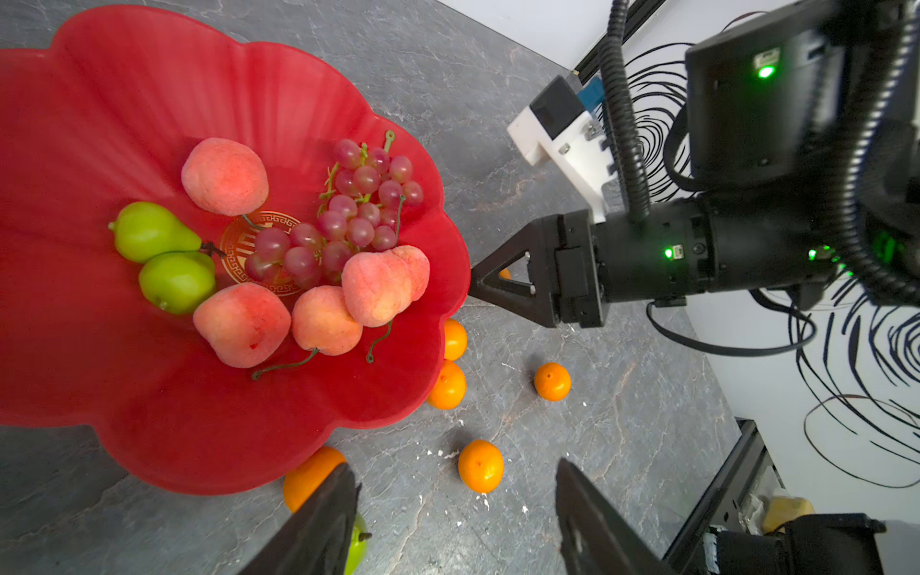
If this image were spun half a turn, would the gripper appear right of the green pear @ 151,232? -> no
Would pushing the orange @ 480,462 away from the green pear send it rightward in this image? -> yes
